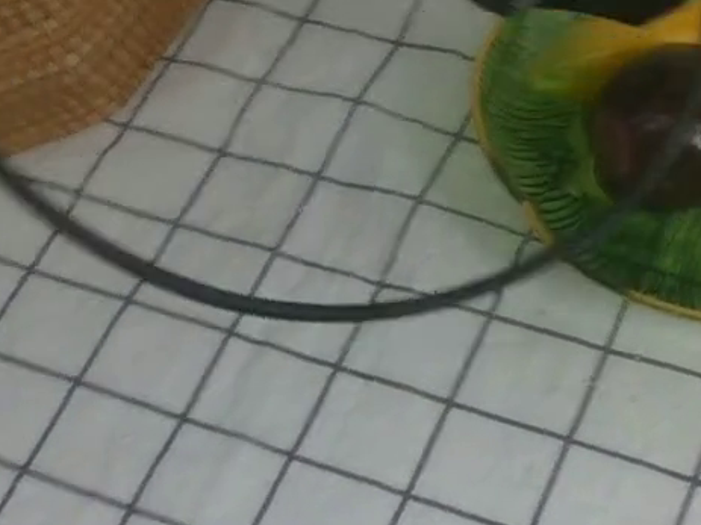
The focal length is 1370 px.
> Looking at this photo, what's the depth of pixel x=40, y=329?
Approximately 56.6 cm.
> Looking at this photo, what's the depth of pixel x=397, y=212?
Approximately 56.7 cm.
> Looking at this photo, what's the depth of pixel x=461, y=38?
Approximately 61.5 cm.
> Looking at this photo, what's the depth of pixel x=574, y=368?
Approximately 51.2 cm.
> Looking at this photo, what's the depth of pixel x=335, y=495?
Approximately 50.1 cm.
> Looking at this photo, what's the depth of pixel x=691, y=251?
Approximately 53.1 cm.
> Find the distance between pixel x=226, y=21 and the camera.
Approximately 64.7 cm.
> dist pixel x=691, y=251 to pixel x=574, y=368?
Around 6.8 cm.
